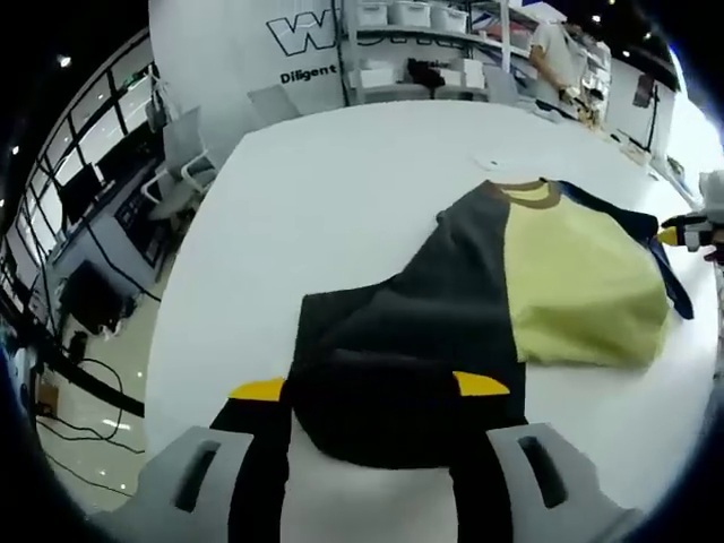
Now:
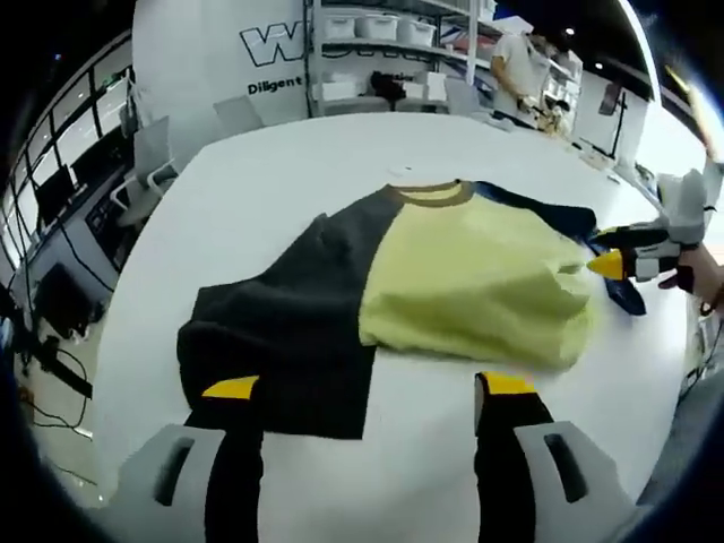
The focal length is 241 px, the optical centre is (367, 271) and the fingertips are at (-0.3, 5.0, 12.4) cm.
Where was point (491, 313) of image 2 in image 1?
[620, 322]
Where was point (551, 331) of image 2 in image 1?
[652, 336]
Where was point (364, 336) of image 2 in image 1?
[521, 352]
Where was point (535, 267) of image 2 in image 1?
[650, 276]
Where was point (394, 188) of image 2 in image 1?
[494, 185]
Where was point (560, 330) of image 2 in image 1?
[657, 335]
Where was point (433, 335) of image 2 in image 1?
[578, 346]
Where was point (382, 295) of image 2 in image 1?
[532, 307]
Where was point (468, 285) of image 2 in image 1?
[604, 295]
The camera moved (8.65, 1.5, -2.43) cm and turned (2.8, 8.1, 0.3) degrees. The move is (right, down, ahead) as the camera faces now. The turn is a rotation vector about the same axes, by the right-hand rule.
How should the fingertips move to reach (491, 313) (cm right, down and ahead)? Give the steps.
Match in image 1: (620, 322)
Lens distortion: too large to triangulate
Depth by eye ≈ 14.5 cm
Right of the camera ≈ 8.4 cm
Down from the camera ≈ 2.9 cm
Offset = (right, down, depth) - fingertips = (8.4, 2.9, 14.5) - (-0.3, 5.0, 12.4) = (8.7, -2.1, 2.1) cm
Would the fingertips close on that exact spot? no
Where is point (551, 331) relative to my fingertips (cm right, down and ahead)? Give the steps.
Match in image 1: (652, 336)
Lens distortion: too large to triangulate
Depth by eye ≈ 13.3 cm
Right of the camera ≈ 13.5 cm
Down from the camera ≈ 4.4 cm
Offset = (right, down, depth) - fingertips = (13.5, 4.4, 13.3) - (-0.3, 5.0, 12.4) = (13.8, -0.6, 0.9) cm
Would the fingertips close on that exact spot? no
